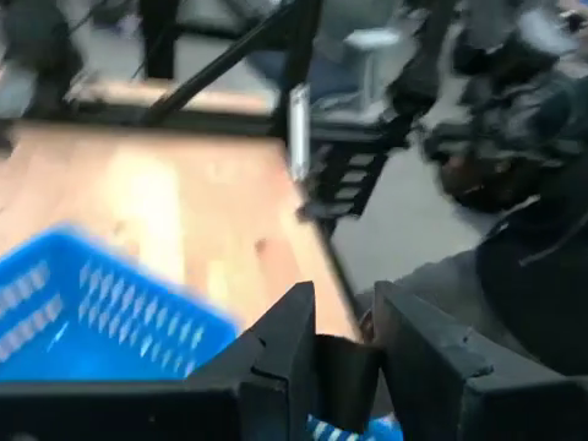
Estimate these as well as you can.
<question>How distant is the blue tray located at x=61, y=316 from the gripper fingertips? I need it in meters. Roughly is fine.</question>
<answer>0.19</answer>
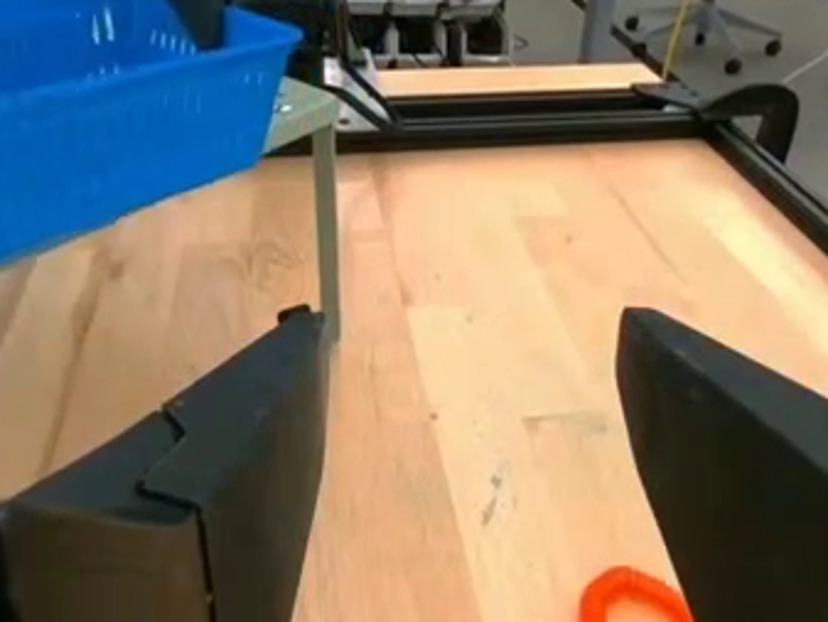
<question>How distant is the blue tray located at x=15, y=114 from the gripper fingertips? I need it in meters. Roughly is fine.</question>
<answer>0.18</answer>
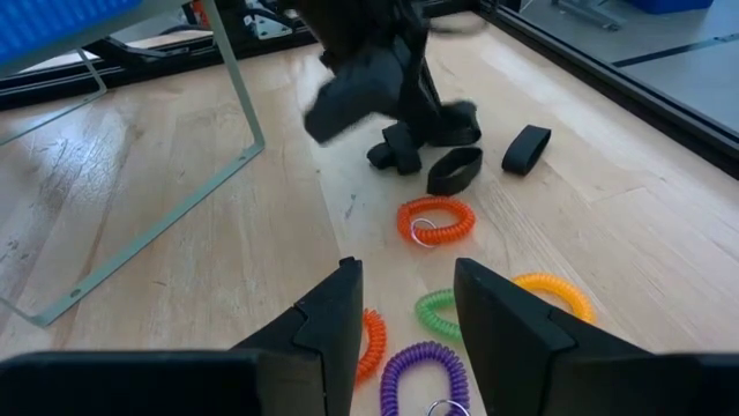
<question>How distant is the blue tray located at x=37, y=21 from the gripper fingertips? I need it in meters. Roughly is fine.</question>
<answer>0.22</answer>
